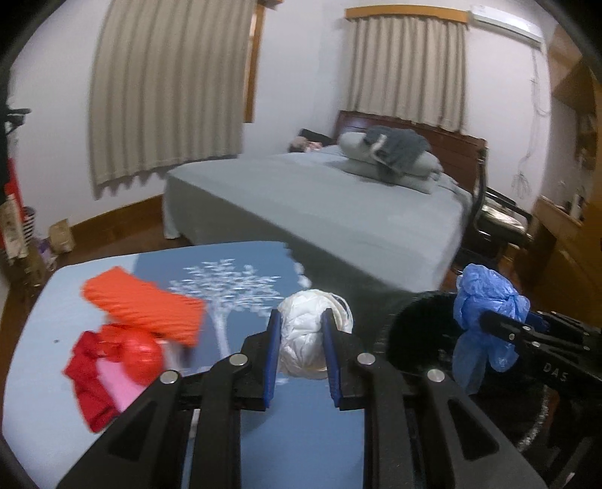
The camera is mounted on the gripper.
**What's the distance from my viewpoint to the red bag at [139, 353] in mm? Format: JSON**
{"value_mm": 157}

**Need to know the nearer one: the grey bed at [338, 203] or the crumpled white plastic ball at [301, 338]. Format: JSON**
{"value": "crumpled white plastic ball"}

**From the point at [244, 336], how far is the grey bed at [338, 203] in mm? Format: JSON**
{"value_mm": 741}

